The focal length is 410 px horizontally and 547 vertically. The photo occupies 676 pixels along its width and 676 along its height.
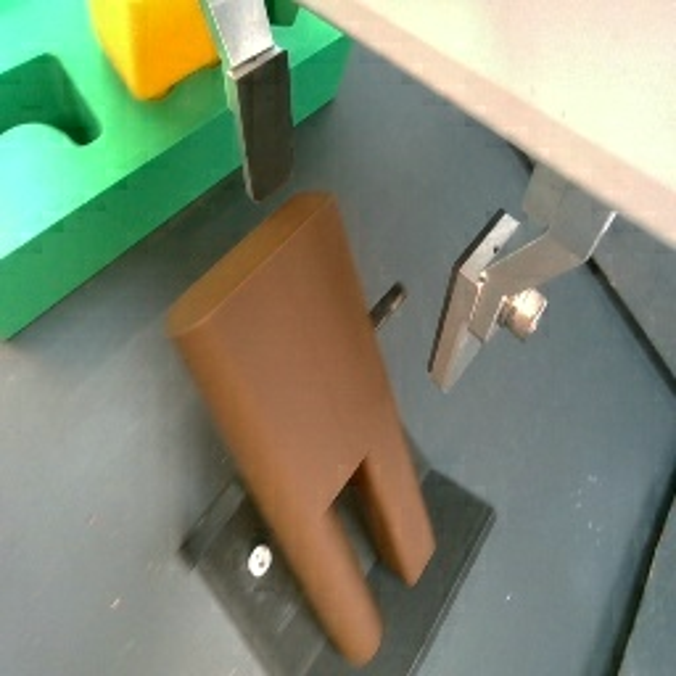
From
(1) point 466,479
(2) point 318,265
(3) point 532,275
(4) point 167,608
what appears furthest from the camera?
(1) point 466,479

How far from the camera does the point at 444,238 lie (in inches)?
11.67

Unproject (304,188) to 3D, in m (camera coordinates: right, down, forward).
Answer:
(-0.016, -0.073, 0.268)

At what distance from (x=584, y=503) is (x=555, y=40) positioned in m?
0.29

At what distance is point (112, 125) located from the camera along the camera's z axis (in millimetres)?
184

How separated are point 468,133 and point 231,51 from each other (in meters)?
0.24

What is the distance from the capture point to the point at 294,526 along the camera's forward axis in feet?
0.49

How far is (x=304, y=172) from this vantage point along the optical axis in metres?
0.27

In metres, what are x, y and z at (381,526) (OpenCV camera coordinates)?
(0.024, 0.066, 0.192)

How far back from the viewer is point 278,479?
141 millimetres

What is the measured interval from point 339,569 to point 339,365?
6.6 centimetres

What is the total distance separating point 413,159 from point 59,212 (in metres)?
0.23

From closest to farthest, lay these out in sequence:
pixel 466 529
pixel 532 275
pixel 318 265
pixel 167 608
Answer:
pixel 532 275, pixel 318 265, pixel 167 608, pixel 466 529

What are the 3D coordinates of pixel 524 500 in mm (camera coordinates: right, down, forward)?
(127, 80, 268)

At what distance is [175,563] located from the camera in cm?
19.7

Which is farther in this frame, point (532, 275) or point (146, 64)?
point (146, 64)

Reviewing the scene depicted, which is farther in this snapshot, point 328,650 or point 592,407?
point 592,407

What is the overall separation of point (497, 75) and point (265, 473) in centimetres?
11.0

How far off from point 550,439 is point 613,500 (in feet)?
0.20

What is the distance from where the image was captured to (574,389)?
303 mm

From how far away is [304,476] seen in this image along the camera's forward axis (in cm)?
14.6

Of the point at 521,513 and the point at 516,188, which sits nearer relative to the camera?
the point at 521,513

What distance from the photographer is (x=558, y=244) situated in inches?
3.62
